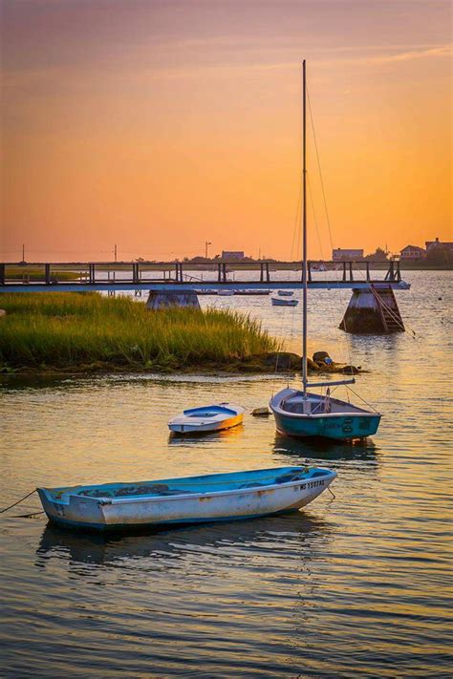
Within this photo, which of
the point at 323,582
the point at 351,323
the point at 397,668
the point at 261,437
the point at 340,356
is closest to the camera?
the point at 397,668

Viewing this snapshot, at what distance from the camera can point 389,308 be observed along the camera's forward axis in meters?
78.3

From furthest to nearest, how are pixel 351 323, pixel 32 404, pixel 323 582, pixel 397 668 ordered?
pixel 351 323
pixel 32 404
pixel 323 582
pixel 397 668

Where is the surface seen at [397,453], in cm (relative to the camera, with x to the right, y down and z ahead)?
(441, 294, 2681)

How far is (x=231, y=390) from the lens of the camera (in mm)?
40031

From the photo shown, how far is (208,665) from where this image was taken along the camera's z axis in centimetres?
1275

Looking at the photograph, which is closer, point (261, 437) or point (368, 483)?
point (368, 483)

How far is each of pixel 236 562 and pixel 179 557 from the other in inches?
39.2

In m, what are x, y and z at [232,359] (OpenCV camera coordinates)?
(0.28, 0.91, 47.06)

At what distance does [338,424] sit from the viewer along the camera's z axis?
27703 mm

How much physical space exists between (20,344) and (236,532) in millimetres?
30154

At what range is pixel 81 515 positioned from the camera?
59.9 ft

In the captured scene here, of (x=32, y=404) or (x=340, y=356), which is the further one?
(x=340, y=356)

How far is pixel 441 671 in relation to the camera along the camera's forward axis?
1258cm

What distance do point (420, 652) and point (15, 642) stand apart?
5.22 meters

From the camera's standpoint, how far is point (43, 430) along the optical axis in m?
30.8

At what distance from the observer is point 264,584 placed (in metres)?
15.8

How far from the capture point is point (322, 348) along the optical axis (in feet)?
205

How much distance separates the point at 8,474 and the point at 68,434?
5.80 m

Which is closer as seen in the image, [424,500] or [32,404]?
[424,500]

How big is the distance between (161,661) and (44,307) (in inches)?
2118

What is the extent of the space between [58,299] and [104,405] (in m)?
39.4

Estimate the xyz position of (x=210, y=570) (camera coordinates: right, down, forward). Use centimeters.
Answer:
(-25, 368, 1653)
